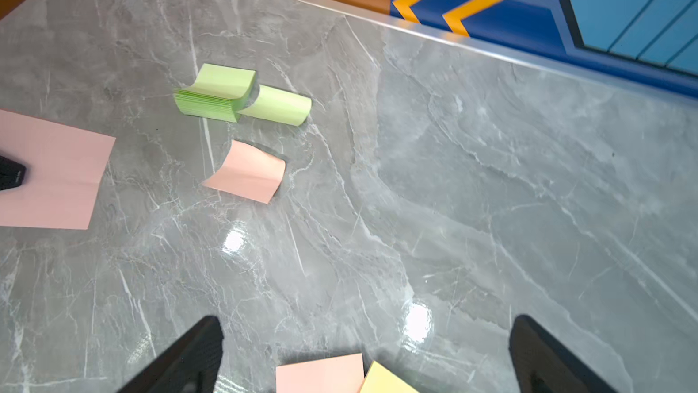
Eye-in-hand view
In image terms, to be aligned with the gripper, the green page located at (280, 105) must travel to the right.
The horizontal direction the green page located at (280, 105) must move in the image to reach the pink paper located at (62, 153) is left.
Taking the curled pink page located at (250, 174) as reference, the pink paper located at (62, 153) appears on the left side in the photo.
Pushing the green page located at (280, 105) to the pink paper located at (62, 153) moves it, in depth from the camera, closer
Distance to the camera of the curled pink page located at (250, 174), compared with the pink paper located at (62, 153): farther.
